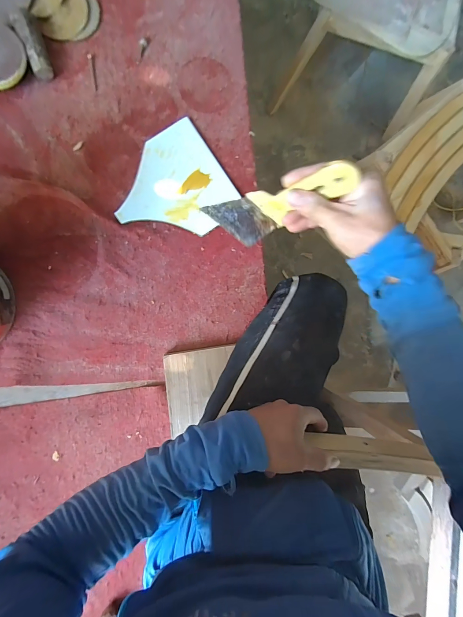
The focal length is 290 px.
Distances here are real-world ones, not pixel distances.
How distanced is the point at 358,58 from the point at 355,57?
15 millimetres

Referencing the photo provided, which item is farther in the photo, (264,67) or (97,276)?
(264,67)

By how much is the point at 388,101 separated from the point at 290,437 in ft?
5.684

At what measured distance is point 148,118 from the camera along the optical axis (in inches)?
19.99

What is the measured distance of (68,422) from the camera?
1.587 ft

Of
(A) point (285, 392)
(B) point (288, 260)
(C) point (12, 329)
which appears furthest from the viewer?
(B) point (288, 260)

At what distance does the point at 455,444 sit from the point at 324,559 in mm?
182

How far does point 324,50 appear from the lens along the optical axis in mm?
1287

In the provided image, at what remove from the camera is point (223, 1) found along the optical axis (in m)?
0.520

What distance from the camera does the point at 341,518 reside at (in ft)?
1.135

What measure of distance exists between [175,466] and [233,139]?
529 millimetres

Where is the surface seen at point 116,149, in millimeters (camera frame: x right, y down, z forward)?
(-200, -276, 501)

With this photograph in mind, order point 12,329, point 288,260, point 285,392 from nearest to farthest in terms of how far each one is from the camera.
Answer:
point 285,392 < point 12,329 < point 288,260

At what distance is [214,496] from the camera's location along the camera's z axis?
1.113 ft

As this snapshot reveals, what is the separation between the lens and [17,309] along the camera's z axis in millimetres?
480

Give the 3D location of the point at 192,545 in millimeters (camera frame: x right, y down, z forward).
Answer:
(-45, 271, 329)

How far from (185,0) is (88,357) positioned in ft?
2.148

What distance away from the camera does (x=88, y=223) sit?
1.611 feet

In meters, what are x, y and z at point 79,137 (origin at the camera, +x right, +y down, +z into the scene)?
(-0.260, -0.293, 0.495)

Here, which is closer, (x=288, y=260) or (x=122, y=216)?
(x=122, y=216)

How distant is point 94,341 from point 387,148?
3.268 feet

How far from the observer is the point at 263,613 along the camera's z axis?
0.174m

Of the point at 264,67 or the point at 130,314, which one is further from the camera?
the point at 264,67
